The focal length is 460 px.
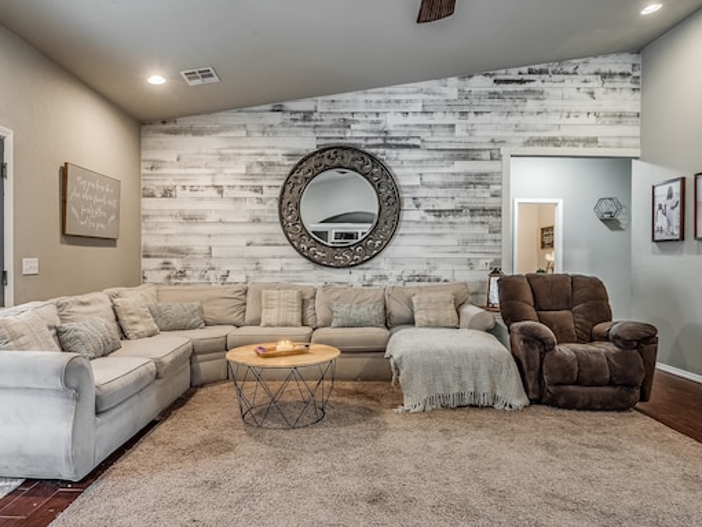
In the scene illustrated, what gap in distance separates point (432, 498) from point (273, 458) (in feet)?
2.92

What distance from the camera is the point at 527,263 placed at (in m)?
7.88

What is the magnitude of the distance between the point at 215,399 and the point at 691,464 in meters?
3.08

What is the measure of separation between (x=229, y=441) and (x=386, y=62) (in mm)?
3600

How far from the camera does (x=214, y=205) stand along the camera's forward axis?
5.12m

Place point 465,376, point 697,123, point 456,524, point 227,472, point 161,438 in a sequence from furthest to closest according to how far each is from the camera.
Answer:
point 697,123, point 465,376, point 161,438, point 227,472, point 456,524

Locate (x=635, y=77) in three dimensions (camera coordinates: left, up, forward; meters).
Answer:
(-3.10, 2.03, 5.09)

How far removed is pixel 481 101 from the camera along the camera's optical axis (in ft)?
16.7

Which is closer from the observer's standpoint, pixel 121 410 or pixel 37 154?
pixel 121 410

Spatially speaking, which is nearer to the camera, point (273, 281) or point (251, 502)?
point (251, 502)

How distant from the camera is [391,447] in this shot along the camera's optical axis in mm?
2664

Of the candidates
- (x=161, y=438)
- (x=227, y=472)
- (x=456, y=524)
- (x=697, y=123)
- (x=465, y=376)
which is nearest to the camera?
(x=456, y=524)

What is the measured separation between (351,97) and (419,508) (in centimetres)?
424

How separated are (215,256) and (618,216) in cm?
565

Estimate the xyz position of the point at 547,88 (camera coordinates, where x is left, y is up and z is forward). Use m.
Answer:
(-2.14, 1.91, 5.08)

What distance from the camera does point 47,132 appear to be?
356 centimetres

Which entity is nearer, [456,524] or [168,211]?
[456,524]

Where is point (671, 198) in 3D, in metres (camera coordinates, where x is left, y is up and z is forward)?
(-3.16, 0.64, 4.62)

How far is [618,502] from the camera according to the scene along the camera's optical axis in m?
2.09

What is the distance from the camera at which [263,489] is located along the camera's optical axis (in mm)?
2165

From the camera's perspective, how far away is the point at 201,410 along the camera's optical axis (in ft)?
10.9

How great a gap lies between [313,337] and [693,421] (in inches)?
112

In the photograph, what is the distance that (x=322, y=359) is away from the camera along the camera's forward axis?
2931 millimetres
